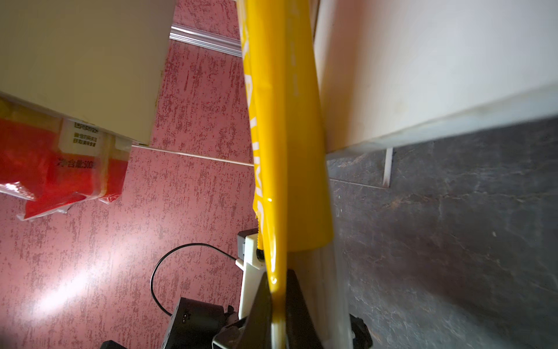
<question>If I'm looking through this camera, how far away is the point at (121,122) in mm? Tell me briefly.</question>
<answer>Maybe 180 millimeters.</answer>
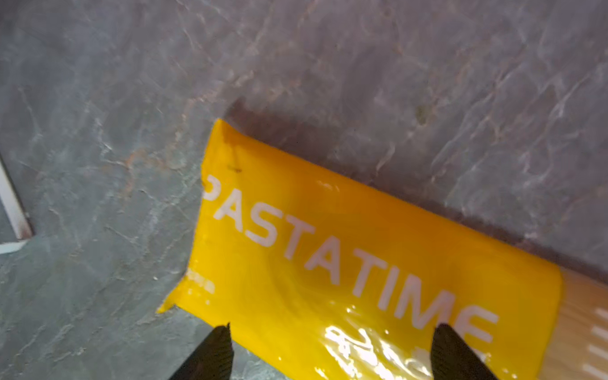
<question>If I'm looking through this camera, how far away is the point at (414,266) in mm? Tell me briefly.</question>
<answer>Maybe 104 millimeters.</answer>
